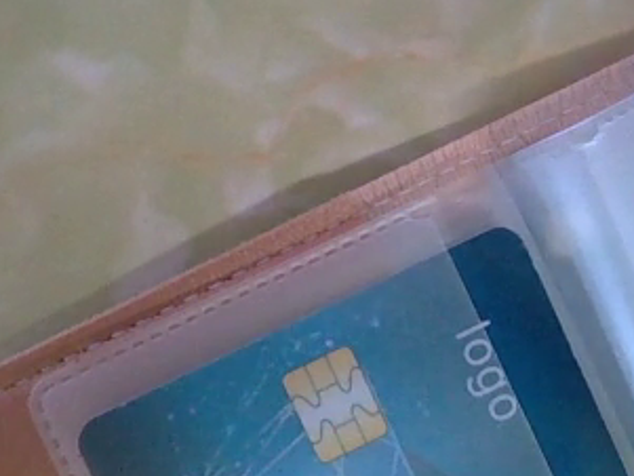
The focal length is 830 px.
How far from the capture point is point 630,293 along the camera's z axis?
98 mm

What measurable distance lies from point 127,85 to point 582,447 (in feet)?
0.22

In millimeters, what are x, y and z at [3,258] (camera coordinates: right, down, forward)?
(-36, 2, 97)

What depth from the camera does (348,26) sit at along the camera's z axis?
10.1 centimetres

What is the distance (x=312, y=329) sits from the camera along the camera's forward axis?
0.09m

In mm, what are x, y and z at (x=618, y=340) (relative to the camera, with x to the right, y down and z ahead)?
(36, 12, 98)

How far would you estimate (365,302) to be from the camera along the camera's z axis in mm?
95

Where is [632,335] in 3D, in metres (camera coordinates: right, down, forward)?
(0.038, 0.012, 0.098)

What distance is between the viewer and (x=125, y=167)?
9.8 centimetres

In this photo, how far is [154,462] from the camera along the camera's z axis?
0.302 ft

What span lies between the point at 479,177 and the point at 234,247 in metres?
0.03

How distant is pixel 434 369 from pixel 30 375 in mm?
46

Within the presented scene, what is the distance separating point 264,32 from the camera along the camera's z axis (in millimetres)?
100

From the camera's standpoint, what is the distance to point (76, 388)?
0.09m

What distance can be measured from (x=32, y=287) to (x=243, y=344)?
0.084 feet

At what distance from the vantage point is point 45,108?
0.320 feet

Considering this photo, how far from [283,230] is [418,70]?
1.02 inches
